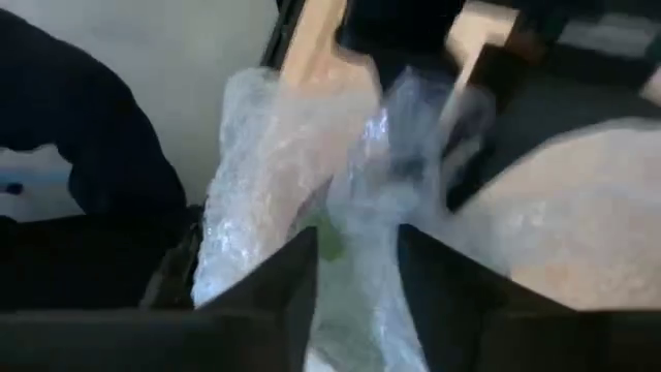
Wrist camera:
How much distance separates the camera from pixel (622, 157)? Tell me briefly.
Somewhere near 230 mm.
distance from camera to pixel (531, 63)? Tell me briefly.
81 mm from the camera.
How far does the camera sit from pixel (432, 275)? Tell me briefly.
About 79 mm.
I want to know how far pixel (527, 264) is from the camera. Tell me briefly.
Estimated at 214 mm.
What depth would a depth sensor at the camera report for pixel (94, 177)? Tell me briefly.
Close to 489 mm.
